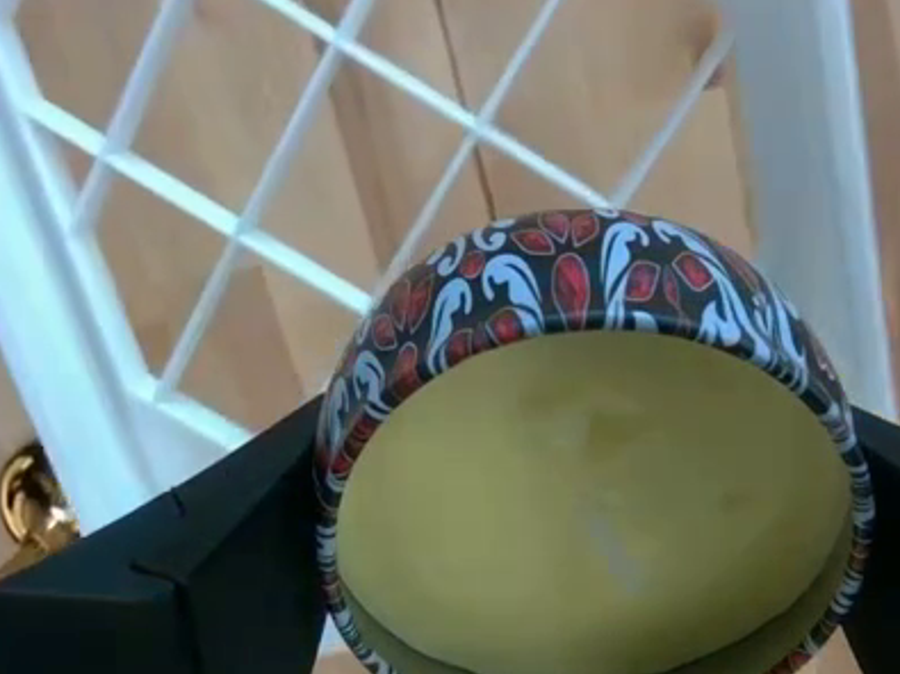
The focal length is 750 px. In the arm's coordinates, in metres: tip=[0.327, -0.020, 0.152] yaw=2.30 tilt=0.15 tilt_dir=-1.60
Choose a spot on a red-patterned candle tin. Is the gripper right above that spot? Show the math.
Red-patterned candle tin: at (591, 479)
Spot straight below the gripper: (586, 435)
Gap right in the image ≈ 0.001 m
Gap up in the image ≈ 0.002 m
Image right, in the arm's axes = (cos(yaw), sin(yaw)) = (cos(2.30), sin(2.30)) = (-0.666, 0.746)
Image up, in the arm's axes = (-sin(yaw), cos(yaw)) = (-0.746, -0.666)
Move = gap right · image right + gap up · image up = 0.001 · (-0.666, 0.746) + 0.002 · (-0.746, -0.666) = (-0.002, -0.001) m
New position = tip + move = (0.327, -0.020) + (-0.002, -0.001) = (0.325, -0.021) m
Distance to move = √((-0.002)² + (-0.001)²) = 0.002 m
Lined up (within 0.02 m)? 0.002 < 0.02, so yes
